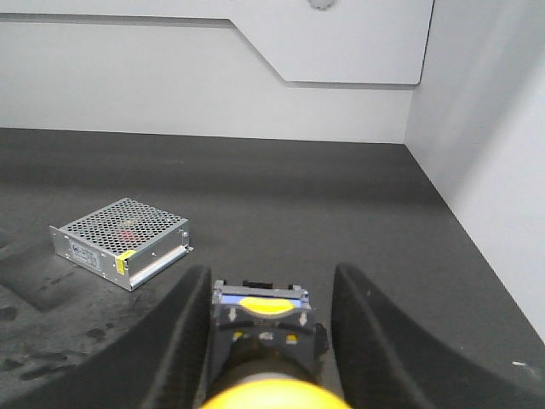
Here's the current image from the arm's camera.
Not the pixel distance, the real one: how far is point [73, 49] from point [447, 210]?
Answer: ~767 mm
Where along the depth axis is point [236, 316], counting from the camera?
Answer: About 108 mm from the camera.
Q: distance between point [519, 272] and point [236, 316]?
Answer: About 428 mm.
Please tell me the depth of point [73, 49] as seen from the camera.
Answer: Close to 858 mm.
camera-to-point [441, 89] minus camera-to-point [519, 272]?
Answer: 262 mm more distance.
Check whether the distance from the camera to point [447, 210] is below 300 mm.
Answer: No.
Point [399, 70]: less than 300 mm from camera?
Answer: No.
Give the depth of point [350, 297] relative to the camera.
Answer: Looks like 97 mm.
